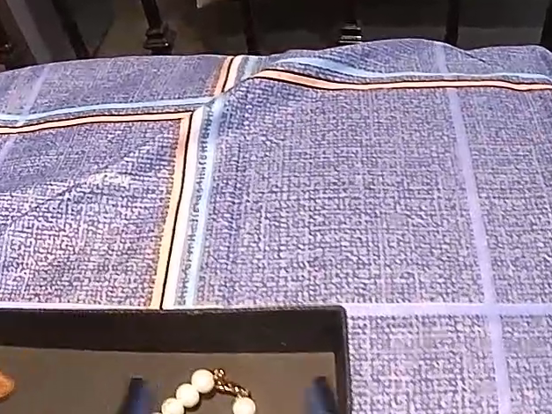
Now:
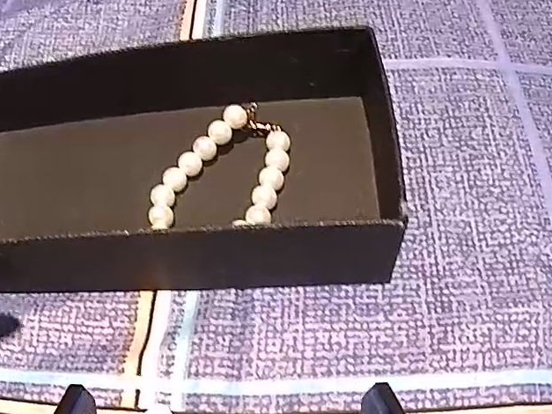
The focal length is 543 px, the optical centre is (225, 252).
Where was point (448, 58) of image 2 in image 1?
[431, 303]
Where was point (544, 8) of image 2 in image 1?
[543, 224]
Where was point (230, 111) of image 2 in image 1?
[198, 376]
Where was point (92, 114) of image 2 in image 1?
[68, 345]
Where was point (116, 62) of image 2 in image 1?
[90, 316]
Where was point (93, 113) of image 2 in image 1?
[70, 345]
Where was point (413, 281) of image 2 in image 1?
out of view
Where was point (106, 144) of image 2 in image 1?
[82, 380]
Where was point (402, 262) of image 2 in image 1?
out of view
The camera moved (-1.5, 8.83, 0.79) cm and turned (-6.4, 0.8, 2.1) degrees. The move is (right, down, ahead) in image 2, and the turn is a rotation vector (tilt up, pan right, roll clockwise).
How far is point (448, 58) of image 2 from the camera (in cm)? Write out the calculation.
In image 1: (431, 303)
Lens distortion: too large to triangulate
Depth by eye ≈ 23.7 cm
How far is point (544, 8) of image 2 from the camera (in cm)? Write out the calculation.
In image 1: (543, 224)
Lens distortion: too large to triangulate
Depth by eye ≈ 24.4 cm
